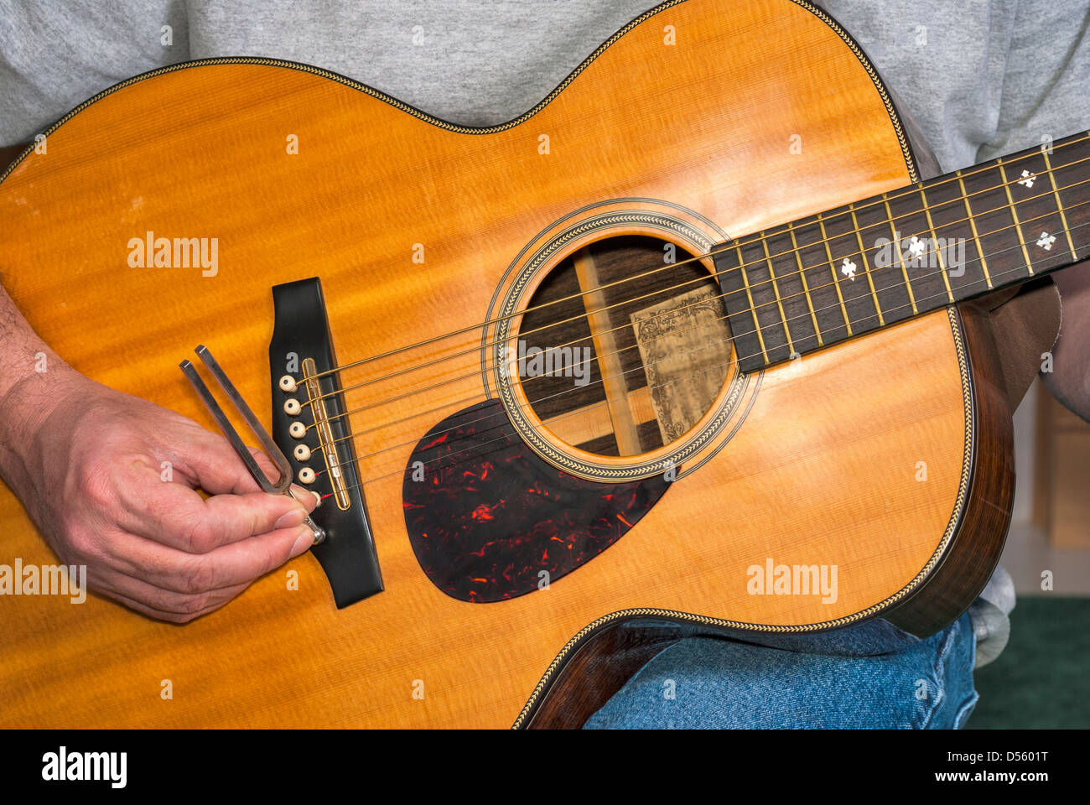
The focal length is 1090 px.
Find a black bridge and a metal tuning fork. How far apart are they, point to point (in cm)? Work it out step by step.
Black bridge: pixel (334, 519), depth: about 48.4 cm
Metal tuning fork: pixel (253, 425), depth: about 48.7 cm
Gap across the image: about 5.5 cm
Depth gap = 48.7 - 48.4 = 0.3 cm
Distance = sqrt(gap across the image^2 + depth gap^2) = sqrt(5.5^2 + 0.3^2) = 5.5 cm
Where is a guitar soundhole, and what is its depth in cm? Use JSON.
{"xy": [624, 347], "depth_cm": 51.6}
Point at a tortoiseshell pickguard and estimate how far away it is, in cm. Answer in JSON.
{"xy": [507, 510], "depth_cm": 47.7}
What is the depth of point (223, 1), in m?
0.550
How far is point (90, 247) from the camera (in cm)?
51.5
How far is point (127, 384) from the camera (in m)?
0.504
